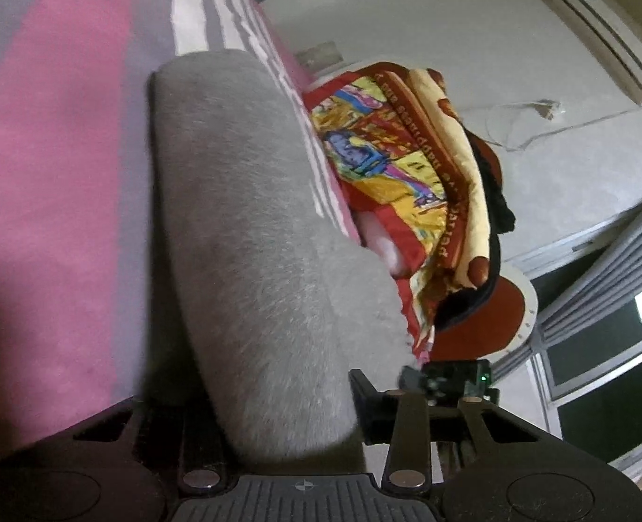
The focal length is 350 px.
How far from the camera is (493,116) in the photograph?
4.562 ft

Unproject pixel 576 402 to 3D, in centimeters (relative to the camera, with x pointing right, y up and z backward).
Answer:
(115.2, -59.2, -117.1)

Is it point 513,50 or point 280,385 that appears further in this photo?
point 513,50

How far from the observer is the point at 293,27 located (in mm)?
1882

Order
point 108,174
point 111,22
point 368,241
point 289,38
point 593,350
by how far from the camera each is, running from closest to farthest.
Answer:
1. point 108,174
2. point 111,22
3. point 368,241
4. point 593,350
5. point 289,38

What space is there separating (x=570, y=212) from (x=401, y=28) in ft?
4.32

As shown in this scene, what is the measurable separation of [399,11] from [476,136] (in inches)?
41.47

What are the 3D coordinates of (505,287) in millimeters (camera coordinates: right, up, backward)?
(691, -86, -1189)

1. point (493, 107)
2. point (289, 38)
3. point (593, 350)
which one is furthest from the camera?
point (289, 38)

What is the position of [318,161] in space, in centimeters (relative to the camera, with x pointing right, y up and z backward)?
(-0.3, 17.7, -60.9)

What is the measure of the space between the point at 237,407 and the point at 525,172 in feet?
5.21

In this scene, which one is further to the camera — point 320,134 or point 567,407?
point 567,407

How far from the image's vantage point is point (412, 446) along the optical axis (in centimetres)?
7.2

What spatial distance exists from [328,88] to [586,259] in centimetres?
125.6

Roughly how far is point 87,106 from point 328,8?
7.756 ft

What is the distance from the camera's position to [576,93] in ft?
4.17

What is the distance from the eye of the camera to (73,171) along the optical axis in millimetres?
71

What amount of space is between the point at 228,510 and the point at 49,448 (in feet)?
0.14

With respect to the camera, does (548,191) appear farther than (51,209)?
Yes

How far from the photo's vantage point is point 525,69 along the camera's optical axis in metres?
1.38

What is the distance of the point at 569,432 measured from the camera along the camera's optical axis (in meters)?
1.15

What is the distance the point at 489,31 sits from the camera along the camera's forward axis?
1.48m

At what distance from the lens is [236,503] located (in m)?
0.05
